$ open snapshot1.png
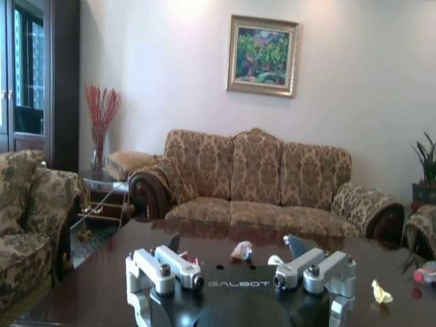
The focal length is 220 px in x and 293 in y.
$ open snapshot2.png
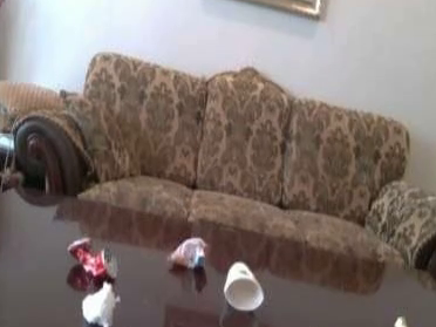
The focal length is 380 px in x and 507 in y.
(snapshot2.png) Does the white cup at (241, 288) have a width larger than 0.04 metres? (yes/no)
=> yes
